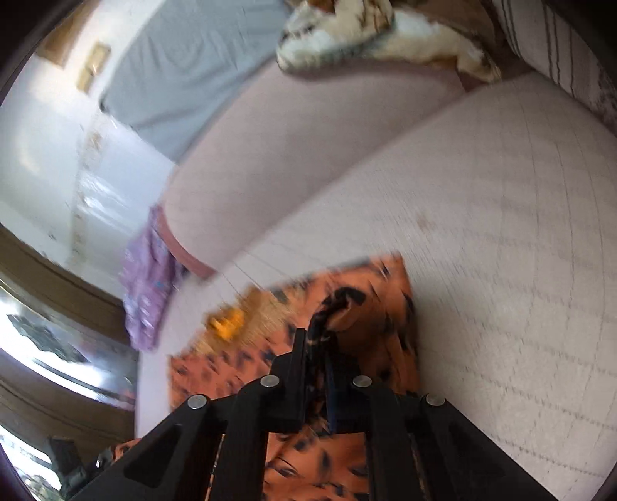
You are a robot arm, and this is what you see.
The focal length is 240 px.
So which is further, point (470, 343) or point (339, 400)?
A) point (470, 343)
B) point (339, 400)
A) point (470, 343)
From this vantage point, how far off is point (437, 273)?
A) 4 inches
B) 7 inches
B) 7 inches
Along the viewing direction, how far away is point (402, 304)?
A) 7 inches
B) 12 inches
A) 7 inches
Work out whether point (400, 405) or point (384, 187) is the more distant one.
A) point (400, 405)
B) point (384, 187)
B) point (384, 187)
Quick one: depth of point (297, 301)?
A) 28 inches
B) 17 inches
C) 10 inches
C) 10 inches
